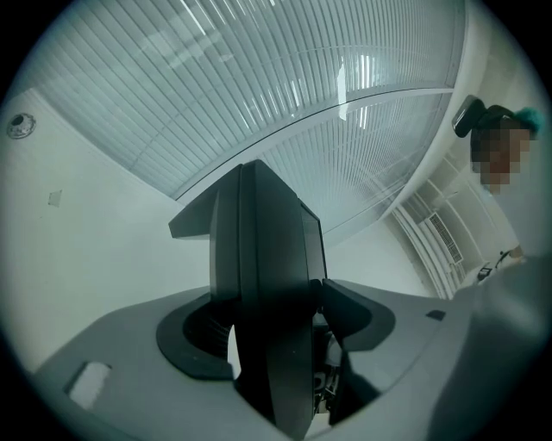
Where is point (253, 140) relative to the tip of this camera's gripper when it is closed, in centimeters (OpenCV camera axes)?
(-7.4, -26.6, 20.6)

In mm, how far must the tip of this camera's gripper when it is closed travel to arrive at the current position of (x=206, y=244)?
369

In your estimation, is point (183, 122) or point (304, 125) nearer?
point (183, 122)

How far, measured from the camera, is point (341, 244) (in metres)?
2.185

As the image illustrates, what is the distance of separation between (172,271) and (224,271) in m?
0.257

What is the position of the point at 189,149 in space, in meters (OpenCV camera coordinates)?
(-0.229, -0.183, 0.276)

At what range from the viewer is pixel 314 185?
607mm

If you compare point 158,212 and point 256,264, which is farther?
point 158,212

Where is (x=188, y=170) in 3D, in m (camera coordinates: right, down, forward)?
(-0.259, -0.142, 0.322)

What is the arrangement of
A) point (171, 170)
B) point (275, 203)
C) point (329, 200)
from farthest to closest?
point (329, 200) > point (171, 170) > point (275, 203)

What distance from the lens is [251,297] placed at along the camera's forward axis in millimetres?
73

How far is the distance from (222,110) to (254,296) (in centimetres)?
36.1

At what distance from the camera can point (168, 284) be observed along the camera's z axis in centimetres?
20.5

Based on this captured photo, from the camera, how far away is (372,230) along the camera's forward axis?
218.2 centimetres

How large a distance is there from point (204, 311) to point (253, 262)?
0.050 metres

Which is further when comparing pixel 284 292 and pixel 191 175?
pixel 191 175

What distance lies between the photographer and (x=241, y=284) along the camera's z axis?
3.01 inches

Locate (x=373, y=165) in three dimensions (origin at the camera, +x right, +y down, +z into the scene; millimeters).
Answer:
(575, -322, 640)

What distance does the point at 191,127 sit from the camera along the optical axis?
237mm

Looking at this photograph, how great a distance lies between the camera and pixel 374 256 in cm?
203.9

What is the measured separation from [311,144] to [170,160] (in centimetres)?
43.7

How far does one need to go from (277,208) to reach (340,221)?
129.0 centimetres

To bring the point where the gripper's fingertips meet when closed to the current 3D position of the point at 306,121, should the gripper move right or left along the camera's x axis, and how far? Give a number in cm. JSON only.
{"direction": "right", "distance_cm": 7.0}

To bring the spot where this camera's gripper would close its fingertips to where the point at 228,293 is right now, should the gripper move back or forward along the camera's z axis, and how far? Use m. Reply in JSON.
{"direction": "back", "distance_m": 0.031}

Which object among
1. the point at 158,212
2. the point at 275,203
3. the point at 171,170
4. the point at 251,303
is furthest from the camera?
the point at 171,170

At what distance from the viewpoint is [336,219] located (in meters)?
1.120

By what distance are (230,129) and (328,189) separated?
1.855 feet
